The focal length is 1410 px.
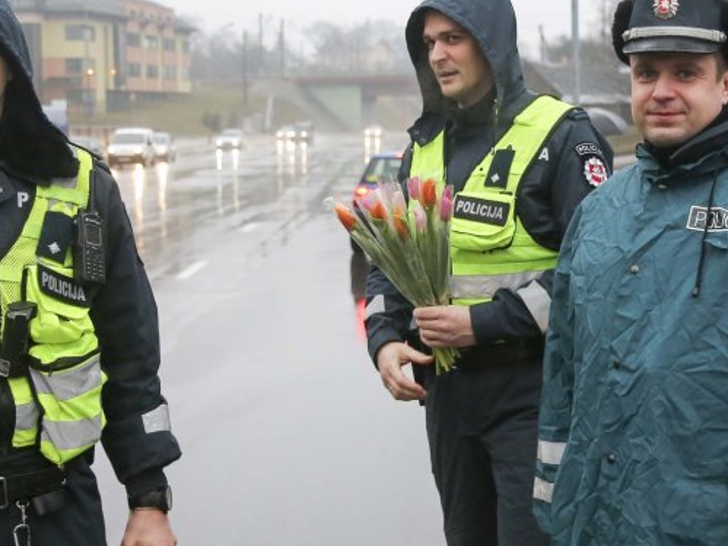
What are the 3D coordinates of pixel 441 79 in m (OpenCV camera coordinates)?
(0.22, -0.54, 4.01)

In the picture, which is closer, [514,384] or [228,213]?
[514,384]

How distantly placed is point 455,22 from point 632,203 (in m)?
1.15

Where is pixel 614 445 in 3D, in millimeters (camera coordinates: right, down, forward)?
(503, 348, 2843)

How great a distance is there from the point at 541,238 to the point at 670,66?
3.38 ft

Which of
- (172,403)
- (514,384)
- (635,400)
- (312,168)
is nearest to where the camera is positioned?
(635,400)

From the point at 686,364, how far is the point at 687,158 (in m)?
0.43

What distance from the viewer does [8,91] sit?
10.3 feet

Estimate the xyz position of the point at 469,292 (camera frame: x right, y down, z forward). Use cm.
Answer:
(29, 6, 393)

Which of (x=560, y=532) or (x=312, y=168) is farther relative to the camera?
(x=312, y=168)

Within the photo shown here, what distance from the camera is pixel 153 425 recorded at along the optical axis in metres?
3.21

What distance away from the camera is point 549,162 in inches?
152

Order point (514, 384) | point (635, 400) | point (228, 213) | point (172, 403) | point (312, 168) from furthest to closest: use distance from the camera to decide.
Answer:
1. point (312, 168)
2. point (228, 213)
3. point (172, 403)
4. point (514, 384)
5. point (635, 400)

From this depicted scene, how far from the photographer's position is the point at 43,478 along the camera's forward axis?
293 centimetres

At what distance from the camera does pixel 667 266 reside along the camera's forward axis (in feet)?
9.23

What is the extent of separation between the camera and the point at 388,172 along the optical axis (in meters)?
19.7

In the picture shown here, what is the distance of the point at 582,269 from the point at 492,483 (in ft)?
3.47

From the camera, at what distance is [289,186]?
136ft

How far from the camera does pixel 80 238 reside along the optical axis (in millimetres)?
3043

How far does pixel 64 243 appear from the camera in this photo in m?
3.04

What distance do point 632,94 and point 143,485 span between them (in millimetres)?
1381

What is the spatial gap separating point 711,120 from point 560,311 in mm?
547

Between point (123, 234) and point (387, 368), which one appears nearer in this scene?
point (123, 234)
